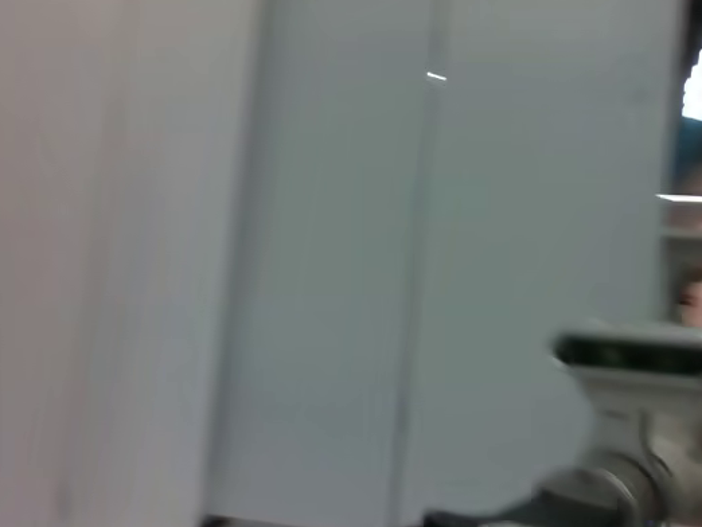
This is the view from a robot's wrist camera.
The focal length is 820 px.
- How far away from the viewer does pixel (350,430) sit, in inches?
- roughly 41.1 in
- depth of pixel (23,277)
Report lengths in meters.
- roughly 0.714 m
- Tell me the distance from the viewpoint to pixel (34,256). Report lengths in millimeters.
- roughly 725 mm
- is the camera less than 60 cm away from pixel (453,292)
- no
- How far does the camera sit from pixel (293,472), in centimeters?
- roughly 106.4 cm
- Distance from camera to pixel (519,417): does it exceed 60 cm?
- yes
